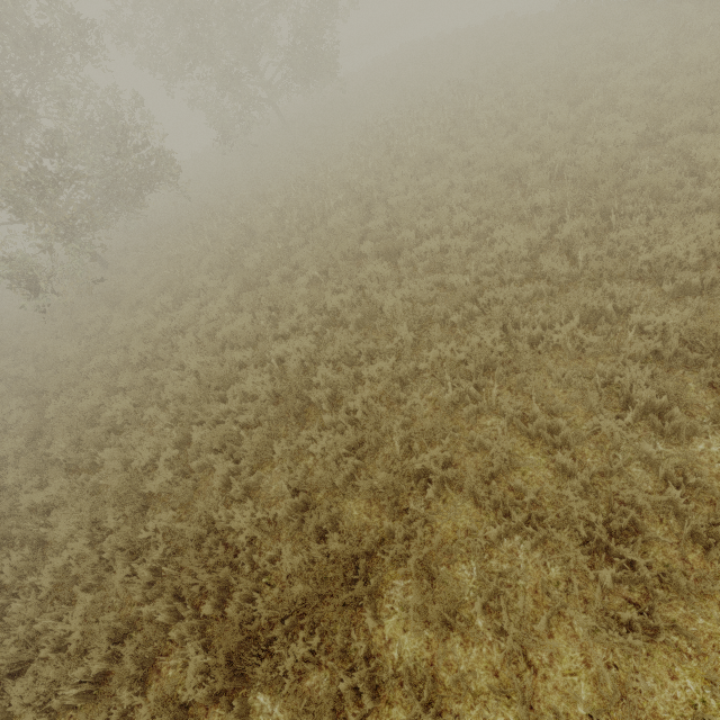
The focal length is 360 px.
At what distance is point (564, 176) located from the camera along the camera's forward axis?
8289 millimetres

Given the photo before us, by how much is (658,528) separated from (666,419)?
48.7 inches

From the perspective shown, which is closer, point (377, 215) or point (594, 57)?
point (377, 215)

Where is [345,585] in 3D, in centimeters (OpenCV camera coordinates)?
(-16, 256, 409)

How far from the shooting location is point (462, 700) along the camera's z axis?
3.27 m

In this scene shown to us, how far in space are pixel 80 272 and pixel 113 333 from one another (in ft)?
9.98

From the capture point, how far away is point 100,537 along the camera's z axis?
609 cm

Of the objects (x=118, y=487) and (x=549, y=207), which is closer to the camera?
(x=118, y=487)

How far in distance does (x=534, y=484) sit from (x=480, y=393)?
4.91 feet

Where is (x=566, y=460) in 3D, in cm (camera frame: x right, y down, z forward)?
(232, 113, 405)

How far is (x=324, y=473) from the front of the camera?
4.86m

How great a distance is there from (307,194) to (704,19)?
1239 cm

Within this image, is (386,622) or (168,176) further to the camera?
(168,176)

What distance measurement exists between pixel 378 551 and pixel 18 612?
5697mm

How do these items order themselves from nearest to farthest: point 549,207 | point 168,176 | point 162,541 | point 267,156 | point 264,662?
point 264,662 < point 162,541 < point 549,207 < point 168,176 < point 267,156

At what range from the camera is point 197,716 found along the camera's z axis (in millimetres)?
3967

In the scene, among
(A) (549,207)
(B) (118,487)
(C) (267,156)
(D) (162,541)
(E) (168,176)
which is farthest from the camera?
(C) (267,156)

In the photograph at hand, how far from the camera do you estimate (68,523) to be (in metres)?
6.13

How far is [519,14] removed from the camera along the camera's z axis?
2305 centimetres

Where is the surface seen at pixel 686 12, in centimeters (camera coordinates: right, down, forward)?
(999, -1060, 1100)

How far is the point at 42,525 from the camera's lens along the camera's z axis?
6.86 m

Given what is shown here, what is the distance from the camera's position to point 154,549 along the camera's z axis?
536cm

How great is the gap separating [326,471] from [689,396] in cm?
453
